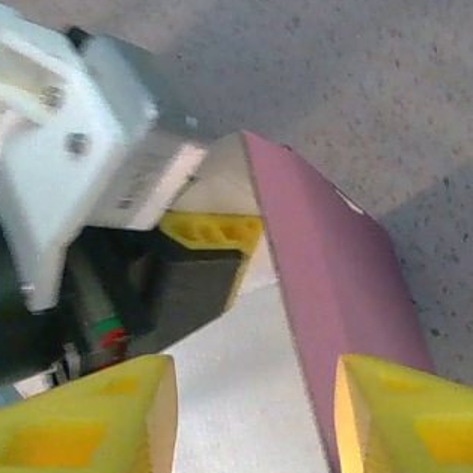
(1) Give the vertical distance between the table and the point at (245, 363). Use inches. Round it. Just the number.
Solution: 0
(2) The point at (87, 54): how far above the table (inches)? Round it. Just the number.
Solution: 8
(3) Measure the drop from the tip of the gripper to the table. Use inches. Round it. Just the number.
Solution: 8
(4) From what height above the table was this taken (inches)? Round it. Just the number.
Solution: 12
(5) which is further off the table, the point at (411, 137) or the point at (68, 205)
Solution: point at (68, 205)
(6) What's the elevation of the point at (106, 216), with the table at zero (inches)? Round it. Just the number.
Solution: 7
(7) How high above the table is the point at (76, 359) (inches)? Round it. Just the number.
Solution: 6
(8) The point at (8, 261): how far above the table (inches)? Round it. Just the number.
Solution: 7
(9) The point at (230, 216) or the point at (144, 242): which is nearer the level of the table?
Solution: point at (230, 216)
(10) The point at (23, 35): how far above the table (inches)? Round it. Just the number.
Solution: 8
